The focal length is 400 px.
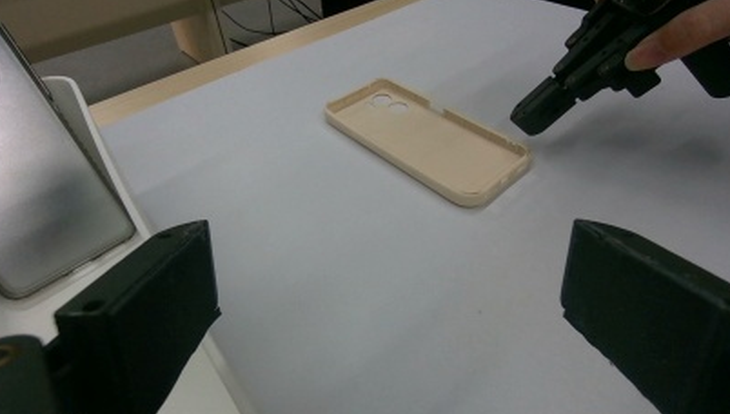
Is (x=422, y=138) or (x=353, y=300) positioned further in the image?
(x=422, y=138)

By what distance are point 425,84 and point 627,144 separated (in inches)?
7.25

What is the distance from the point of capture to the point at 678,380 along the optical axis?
0.065 meters

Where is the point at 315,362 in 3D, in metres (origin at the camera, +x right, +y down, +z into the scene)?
(-0.026, 0.081, 0.203)

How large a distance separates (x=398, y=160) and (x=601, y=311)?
231 millimetres

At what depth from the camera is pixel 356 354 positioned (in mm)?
206

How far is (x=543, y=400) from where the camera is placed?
188mm

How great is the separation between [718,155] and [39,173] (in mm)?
469

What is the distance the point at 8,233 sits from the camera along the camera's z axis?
214mm

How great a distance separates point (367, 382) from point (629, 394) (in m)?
0.126

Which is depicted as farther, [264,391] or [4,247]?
[4,247]

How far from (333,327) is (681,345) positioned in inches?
6.82

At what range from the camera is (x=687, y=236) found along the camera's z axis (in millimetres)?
255

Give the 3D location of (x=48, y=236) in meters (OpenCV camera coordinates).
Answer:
(-0.187, 0.018, 0.227)

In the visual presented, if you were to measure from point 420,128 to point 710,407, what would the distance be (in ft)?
0.980

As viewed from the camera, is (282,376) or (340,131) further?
(340,131)

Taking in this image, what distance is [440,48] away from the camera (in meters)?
0.453

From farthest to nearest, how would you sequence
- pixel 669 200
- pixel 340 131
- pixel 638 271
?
pixel 340 131 → pixel 669 200 → pixel 638 271

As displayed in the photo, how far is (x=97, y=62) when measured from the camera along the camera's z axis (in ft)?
6.623

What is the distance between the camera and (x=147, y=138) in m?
0.347

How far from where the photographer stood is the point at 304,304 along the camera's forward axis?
0.227 meters

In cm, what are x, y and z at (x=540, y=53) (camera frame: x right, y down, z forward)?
(19.3, -16.9, 43.6)

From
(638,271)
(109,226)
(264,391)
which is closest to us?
(638,271)
